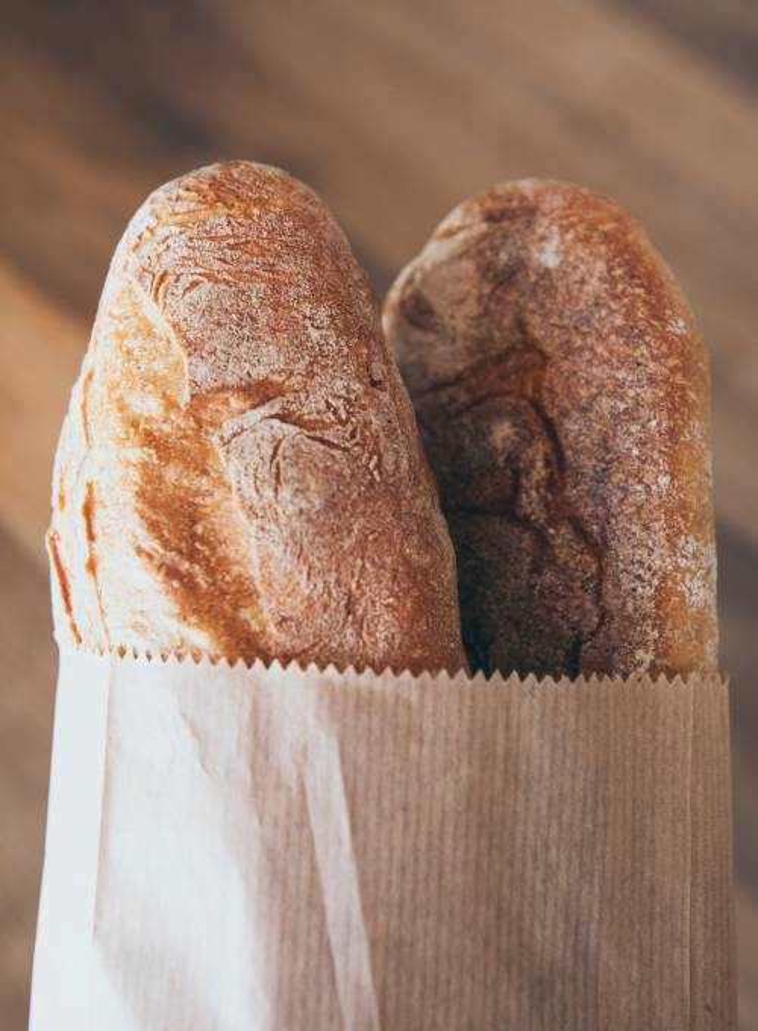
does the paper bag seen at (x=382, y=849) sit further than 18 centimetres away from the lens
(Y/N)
Y
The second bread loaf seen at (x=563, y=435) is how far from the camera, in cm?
34 centimetres
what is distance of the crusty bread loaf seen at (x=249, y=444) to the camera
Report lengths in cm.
30 centimetres
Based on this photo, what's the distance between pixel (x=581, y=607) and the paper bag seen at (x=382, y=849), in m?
0.08 metres
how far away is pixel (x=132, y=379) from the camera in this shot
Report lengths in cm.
30 centimetres
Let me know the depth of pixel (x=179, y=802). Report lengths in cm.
28 centimetres
